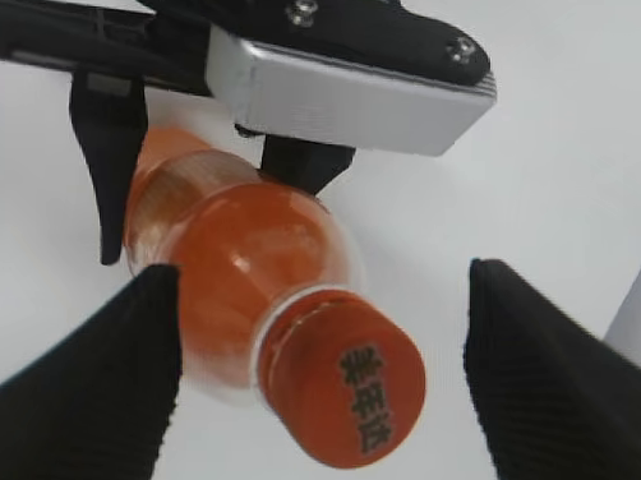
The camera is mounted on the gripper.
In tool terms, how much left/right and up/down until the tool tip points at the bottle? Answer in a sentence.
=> Aligning the claw with the bottle in the gripper frame takes 1.1 cm to the left and 0.4 cm down.
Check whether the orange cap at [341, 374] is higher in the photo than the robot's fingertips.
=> No.
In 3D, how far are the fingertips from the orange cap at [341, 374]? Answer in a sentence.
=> The Euclidean distance from the gripper fingertips to the orange cap at [341, 374] is 1.3 cm.
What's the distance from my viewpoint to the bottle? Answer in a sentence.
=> The bottle sits 12.4 cm from the camera.
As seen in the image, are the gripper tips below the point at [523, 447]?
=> No.
